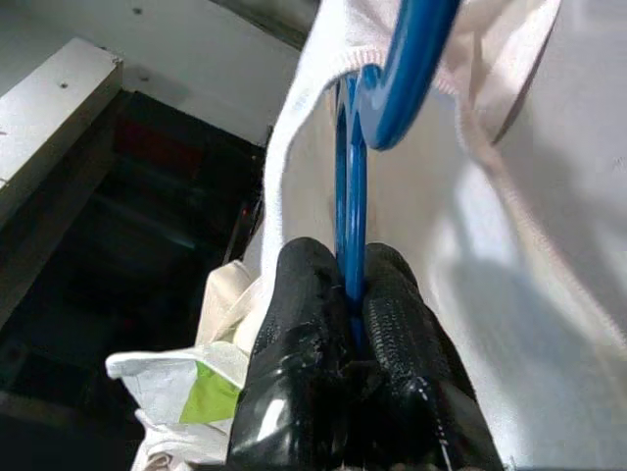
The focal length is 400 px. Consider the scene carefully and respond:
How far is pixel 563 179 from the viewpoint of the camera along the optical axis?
16.6cm

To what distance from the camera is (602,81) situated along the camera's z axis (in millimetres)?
169

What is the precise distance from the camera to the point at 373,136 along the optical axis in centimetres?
6.1

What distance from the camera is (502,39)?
0.241 m

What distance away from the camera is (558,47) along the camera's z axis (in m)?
0.203

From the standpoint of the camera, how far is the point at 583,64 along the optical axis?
18.3 centimetres

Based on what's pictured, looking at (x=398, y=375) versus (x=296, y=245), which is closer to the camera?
(x=398, y=375)

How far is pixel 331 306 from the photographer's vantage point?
67mm

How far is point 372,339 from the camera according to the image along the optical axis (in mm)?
66

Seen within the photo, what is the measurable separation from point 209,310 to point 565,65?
55.7 cm

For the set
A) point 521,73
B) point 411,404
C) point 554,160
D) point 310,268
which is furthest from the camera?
point 521,73

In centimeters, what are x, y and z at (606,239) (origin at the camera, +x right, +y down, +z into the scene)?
(10.3, 0.2, 13.7)

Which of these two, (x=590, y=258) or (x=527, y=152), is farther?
(x=527, y=152)

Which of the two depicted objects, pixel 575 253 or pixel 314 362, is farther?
pixel 575 253

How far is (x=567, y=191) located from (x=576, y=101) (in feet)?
0.157

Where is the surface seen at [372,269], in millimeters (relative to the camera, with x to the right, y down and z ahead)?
(12, 7, 81)

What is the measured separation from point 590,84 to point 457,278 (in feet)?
0.342

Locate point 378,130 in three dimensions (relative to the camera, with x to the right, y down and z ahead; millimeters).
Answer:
(10, -15, 60)

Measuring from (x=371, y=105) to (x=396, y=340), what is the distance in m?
0.037

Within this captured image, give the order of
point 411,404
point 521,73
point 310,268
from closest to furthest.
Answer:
point 411,404 → point 310,268 → point 521,73

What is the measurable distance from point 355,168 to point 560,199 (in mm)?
129

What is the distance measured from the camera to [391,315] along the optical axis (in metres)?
0.067
